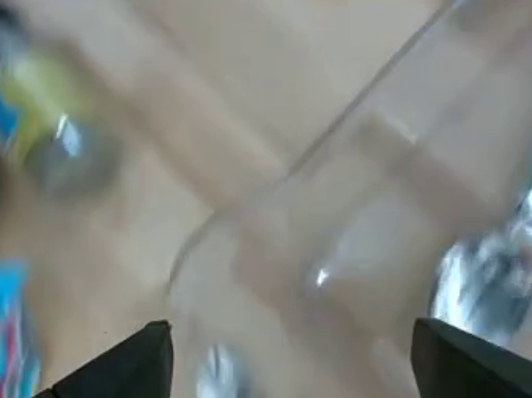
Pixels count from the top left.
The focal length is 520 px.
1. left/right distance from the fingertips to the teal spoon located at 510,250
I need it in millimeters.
Just about 95 mm right.
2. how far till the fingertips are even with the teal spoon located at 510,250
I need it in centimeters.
About 10.4 cm.
